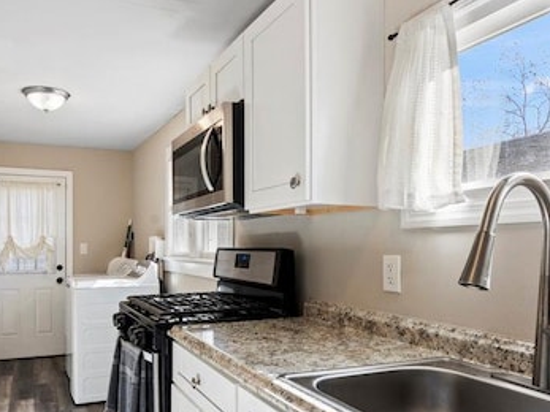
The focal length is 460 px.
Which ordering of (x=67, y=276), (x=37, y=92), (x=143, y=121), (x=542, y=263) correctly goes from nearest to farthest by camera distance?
(x=542, y=263), (x=37, y=92), (x=143, y=121), (x=67, y=276)

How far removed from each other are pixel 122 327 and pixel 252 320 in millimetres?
669

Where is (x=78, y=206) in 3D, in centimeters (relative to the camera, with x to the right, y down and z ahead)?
(-218, 1, 491)

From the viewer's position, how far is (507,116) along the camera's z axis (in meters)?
1.37

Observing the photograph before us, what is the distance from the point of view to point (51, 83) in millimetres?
2972

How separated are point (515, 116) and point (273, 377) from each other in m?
0.95

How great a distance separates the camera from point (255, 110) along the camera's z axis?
1.82 m

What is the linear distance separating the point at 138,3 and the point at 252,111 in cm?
79

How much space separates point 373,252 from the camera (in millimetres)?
1685

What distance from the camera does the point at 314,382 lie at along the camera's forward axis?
42.5 inches

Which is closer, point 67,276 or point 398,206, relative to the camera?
point 398,206

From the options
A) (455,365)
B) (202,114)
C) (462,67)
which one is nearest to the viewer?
(455,365)

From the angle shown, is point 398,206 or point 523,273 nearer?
point 523,273

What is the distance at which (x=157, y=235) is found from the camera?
432 cm

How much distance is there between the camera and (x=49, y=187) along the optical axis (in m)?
4.79

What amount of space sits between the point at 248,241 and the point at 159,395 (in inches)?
41.1

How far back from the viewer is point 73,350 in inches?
132

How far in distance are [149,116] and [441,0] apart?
280cm

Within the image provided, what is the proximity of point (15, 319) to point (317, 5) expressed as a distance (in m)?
4.49

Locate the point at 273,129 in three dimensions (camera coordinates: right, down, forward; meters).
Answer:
(-0.02, -0.27, 1.70)

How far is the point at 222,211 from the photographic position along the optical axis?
217 cm

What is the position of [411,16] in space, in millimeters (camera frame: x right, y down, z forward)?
(423, -601, 1591)

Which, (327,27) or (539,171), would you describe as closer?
(539,171)
